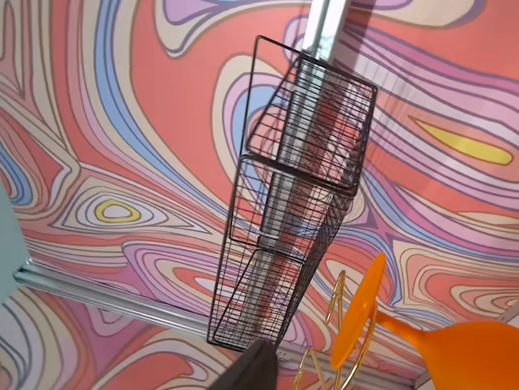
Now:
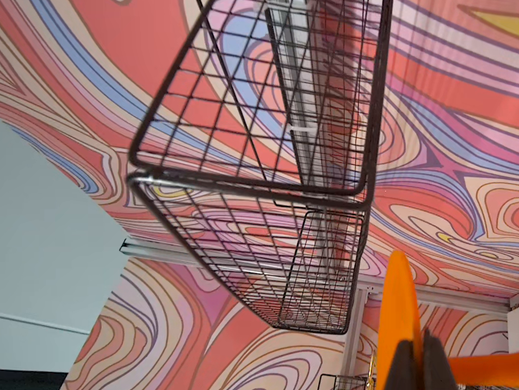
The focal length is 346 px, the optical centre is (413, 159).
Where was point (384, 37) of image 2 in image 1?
[368, 122]
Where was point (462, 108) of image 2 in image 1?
[400, 183]
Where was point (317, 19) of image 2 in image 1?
[319, 105]
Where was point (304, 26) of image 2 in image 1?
[312, 108]
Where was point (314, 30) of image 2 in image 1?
[315, 111]
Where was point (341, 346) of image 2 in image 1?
out of view
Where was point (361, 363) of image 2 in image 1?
out of view
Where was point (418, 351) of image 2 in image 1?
on the gripper
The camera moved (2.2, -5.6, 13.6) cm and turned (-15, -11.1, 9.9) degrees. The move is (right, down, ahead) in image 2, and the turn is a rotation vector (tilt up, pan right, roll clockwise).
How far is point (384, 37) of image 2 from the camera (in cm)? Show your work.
Same point in image 1: (368, 122)
Lens distortion: small, but non-square pixels can throw off triangulation
Depth ≈ 17.5 cm
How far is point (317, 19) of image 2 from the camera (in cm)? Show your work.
Same point in image 1: (319, 105)
Lens distortion: small, but non-square pixels can throw off triangulation
Depth ≈ 25.6 cm
